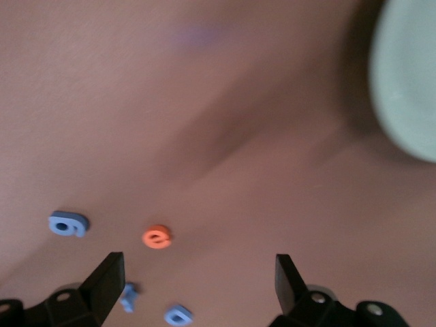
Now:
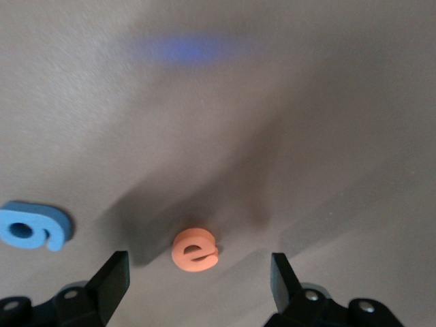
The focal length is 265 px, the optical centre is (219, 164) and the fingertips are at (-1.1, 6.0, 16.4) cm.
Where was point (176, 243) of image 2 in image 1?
[145, 233]
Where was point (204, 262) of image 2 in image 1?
[161, 244]
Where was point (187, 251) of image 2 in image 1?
[151, 237]
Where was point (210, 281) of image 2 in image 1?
[167, 254]
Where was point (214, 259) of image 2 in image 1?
[168, 242]
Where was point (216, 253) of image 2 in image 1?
[169, 239]
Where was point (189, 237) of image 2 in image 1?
[153, 230]
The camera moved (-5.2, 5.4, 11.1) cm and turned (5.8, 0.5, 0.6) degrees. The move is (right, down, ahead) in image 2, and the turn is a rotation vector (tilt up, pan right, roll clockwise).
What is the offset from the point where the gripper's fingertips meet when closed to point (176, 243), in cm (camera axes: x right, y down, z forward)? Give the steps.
Match in image 1: (145, 233)
Lens distortion: small
Without the rotation = (145, 233) rotated by (-5.8, -0.5, -0.6) degrees = (141, 264)
Shift in x = 141 - 176 = -35 px
Pixels from centre = 141 - 219 = -78 px
Depth = (focal length * move right - pixels from centre * move ahead) / shift = (265 * (-5.2) - (-78) * 11.1) / (-35) = (-1378 - (-865.8)) / (-35) = -512.2 / (-35) = 14.6 cm
Right of the camera = (x - centre x) * depth / focal length = (176 - 219) * 14.6 / 265 = -2.4 cm
Down from the camera = (y - centre y) * depth / focal length = (243 - 164) * 14.6 / 265 = 4.4 cm
Offset = (right, down, depth) - fingertips = (-2.4, 4.4, 14.6) - (-1.1, 6.0, 16.4) = (-1.3, -1.6, -1.8) cm
Between the fingers? maybe
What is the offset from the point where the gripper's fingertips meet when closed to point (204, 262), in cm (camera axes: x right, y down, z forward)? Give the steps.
Match in image 1: (161, 244)
Lens distortion: small
Without the rotation = (161, 244) rotated by (-5.8, -0.5, -0.6) degrees = (157, 275)
Shift in x = 157 - 204 = -47 px
Pixels from centre = 157 - 219 = -62 px
Depth = (focal length * move right - pixels from centre * move ahead) / shift = (265 * (-5.2) - (-62) * 11.1) / (-47) = (-1378 - (-688.2)) / (-47) = -689.8 / (-47) = 14.7 cm
Right of the camera = (x - centre x) * depth / focal length = (204 - 219) * 14.7 / 265 = -0.8 cm
Down from the camera = (y - centre y) * depth / focal length = (262 - 164) * 14.7 / 265 = 5.4 cm
Offset = (right, down, depth) - fingertips = (-0.8, 5.4, 14.7) - (-1.1, 6.0, 16.4) = (0.3, -0.6, -1.7) cm
Between the fingers? yes
